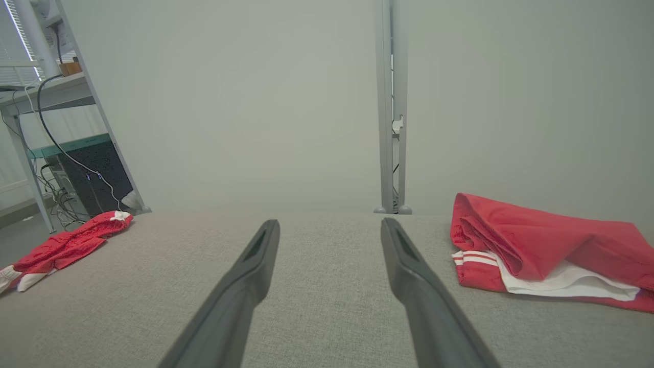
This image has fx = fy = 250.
How far apart, point to point, are the crumpled red garment @ column 546, row 246 and the spot at column 490, row 26? [mm]
=> ~517 millimeters.
In the actual world, the spot at column 539, row 140 is how far from the spot at column 46, row 58? [mm]
=> ~1696 millimeters.
What depth does the camera see the spot at column 594, row 92 at? [mm]
=> ~512 millimeters.
Can you tell me which is farther away, the crumpled red garment @ column 546, row 246 or the spot at column 184, row 49?
=> The spot at column 184, row 49.
quick check: the spot at column 46, row 58 or the spot at column 298, row 309 closer to cam?
=> The spot at column 298, row 309.
How much is the distance from the spot at column 594, row 92 to the spot at column 213, row 204? [mm]
=> ~1109 millimeters.
Of the spot at column 539, row 140 and the spot at column 213, row 204, which sits deeper in the scene?
=> The spot at column 213, row 204.
Could you check if the spot at column 490, row 26 is closer to the camera than 1000 millimeters?
=> Yes.
